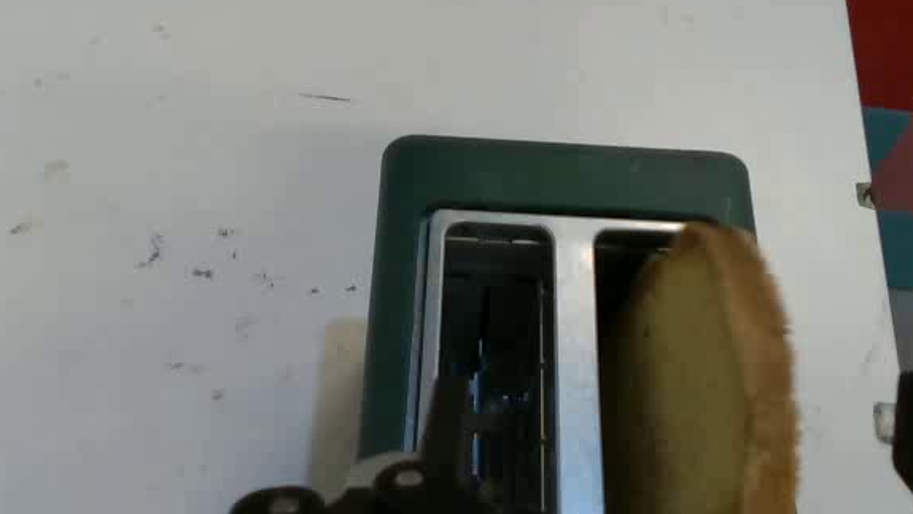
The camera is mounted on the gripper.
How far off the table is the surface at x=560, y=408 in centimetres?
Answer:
about 16 centimetres
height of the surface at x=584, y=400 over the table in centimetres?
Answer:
about 16 centimetres
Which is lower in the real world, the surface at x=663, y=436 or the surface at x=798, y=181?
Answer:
the surface at x=798, y=181
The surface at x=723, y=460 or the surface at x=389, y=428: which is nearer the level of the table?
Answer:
the surface at x=389, y=428
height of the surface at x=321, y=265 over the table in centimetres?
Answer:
about 0 centimetres
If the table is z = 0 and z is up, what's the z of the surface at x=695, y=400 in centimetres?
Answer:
about 18 centimetres
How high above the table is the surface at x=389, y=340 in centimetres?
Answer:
about 15 centimetres
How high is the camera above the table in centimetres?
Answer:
about 42 centimetres
